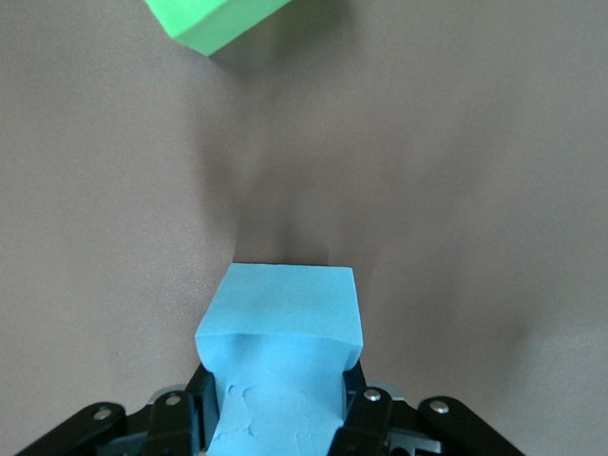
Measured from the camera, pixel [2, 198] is 16.1 cm away.
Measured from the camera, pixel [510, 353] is 21.4 cm away.
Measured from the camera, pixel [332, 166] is 16.6 cm away.
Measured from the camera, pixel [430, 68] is 15.4 cm away.
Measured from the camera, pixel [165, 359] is 19.9 cm away.
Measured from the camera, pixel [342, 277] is 16.4 cm away.
